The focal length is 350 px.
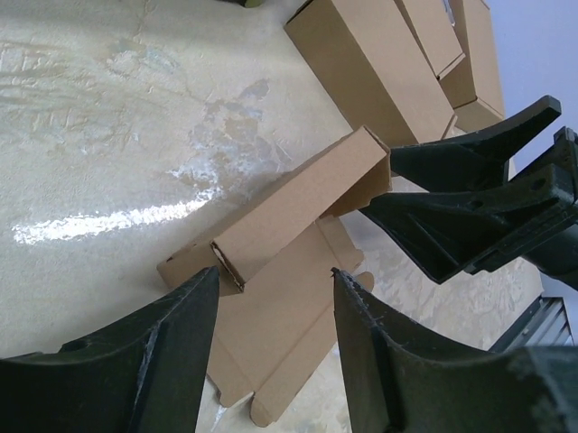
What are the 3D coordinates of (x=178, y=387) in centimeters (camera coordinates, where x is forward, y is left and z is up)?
(9.3, 3.1, -4.5)

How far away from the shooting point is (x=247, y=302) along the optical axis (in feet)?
0.794

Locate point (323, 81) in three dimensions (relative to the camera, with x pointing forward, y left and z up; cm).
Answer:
(32.4, -2.7, 12.7)

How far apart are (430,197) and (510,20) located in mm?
619

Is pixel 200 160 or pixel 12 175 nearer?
pixel 12 175

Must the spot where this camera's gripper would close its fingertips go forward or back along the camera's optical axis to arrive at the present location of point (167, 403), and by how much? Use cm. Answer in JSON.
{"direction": "back", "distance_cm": 6.3}

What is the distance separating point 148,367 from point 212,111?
0.206m

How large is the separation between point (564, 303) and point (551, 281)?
0.158ft

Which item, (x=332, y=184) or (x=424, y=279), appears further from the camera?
(x=424, y=279)

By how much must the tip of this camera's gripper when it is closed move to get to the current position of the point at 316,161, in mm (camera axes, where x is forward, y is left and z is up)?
(38, -20, 55)

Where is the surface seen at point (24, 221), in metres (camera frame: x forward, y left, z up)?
(0.171, 0.133, -0.001)

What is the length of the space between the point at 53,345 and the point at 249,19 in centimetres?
26.4

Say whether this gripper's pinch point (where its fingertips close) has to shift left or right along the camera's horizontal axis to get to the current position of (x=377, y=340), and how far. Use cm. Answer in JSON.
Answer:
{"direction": "right", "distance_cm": 2.7}

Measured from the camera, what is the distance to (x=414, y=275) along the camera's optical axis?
0.375 meters

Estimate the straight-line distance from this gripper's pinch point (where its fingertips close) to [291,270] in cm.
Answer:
12.3

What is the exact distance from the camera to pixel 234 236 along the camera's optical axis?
14.9cm

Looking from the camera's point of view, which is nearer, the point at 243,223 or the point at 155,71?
the point at 243,223

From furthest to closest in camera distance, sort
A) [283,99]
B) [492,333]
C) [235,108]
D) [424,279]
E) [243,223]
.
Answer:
[492,333] → [424,279] → [283,99] → [235,108] → [243,223]

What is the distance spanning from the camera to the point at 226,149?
0.821 feet

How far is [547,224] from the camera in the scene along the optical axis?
18.2cm

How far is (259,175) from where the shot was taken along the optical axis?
26.6 centimetres

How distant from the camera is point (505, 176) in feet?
0.830

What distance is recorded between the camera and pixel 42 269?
0.173 meters

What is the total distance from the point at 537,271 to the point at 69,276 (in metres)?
0.701

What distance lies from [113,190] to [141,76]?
0.077m

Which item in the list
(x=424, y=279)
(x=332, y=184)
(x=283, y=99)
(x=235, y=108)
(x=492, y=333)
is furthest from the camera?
(x=492, y=333)

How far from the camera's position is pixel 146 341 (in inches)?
3.00
